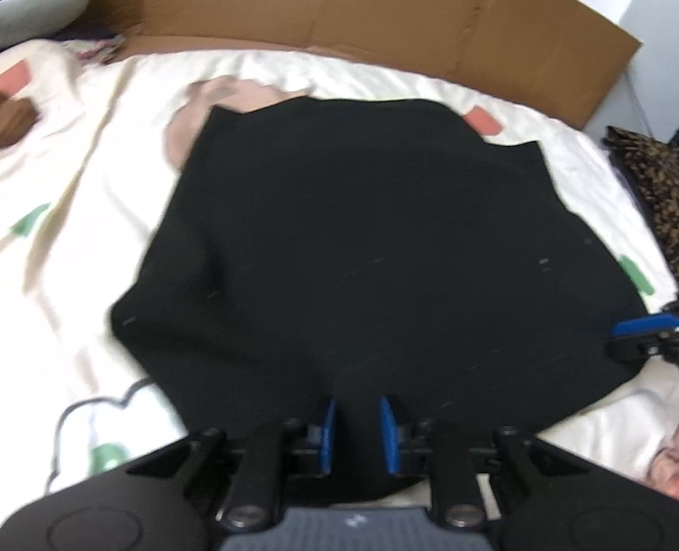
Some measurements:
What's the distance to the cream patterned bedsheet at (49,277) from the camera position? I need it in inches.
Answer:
6.6in
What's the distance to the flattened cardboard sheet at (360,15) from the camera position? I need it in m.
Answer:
0.420m
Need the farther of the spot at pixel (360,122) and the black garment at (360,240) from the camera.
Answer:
the spot at pixel (360,122)
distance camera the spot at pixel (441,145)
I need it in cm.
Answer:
24.8cm
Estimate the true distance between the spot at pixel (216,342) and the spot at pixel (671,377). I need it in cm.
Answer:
35.3cm
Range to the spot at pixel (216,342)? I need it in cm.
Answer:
15.8cm
